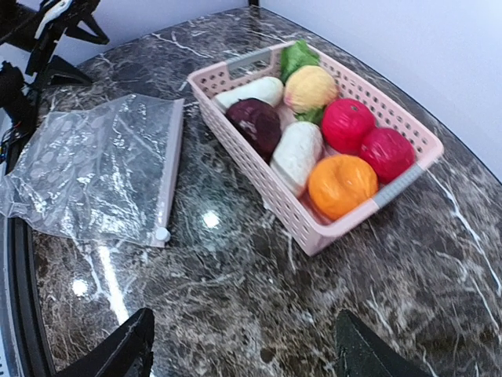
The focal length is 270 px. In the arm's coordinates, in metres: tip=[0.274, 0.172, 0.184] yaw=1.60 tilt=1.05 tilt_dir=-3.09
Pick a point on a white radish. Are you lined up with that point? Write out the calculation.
White radish: at (267, 89)
Spot straight below the gripper: (252, 341)
Gap right in the image ≈ 0.029 m
Gap up in the image ≈ 0.323 m
Image right, in the arm's axes = (cos(yaw), sin(yaw)) = (cos(1.60), sin(1.60)) = (-0.029, 1.000)
Image up, in the arm's axes = (-sin(yaw), cos(yaw)) = (-1.000, -0.029)
Move = gap right × image right + gap up × image up = 0.029 × (-0.029, 1.000) + 0.323 × (-1.000, -0.029) = (-0.324, 0.020) m
Goal = tip + move = (0.274, 0.172) + (-0.324, 0.020) = (-0.050, 0.192) m
Distance to move = √((-0.324)² + 0.020²) = 0.325 m
Lined up (within 0.02 m)? 0.325 ≥ 0.02, so no
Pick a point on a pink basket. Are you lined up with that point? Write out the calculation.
Pink basket: at (312, 233)
Spot straight below the gripper: (252, 341)
Gap right in the image ≈ 0.056 m
Gap up in the image ≈ 0.089 m
Image right, in the arm's axes = (cos(yaw), sin(yaw)) = (cos(1.60), sin(1.60)) = (-0.029, 1.000)
Image up, in the arm's axes = (-sin(yaw), cos(yaw)) = (-1.000, -0.029)
Move = gap right × image right + gap up × image up = 0.056 × (-0.029, 1.000) + 0.089 × (-1.000, -0.029) = (-0.091, 0.053) m
Goal = tip + move = (0.274, 0.172) + (-0.091, 0.053) = (0.183, 0.225) m
Distance to move = √((-0.091)² + 0.053²) = 0.105 m
Lined up (within 0.02 m)? 0.105 ≥ 0.02, so no
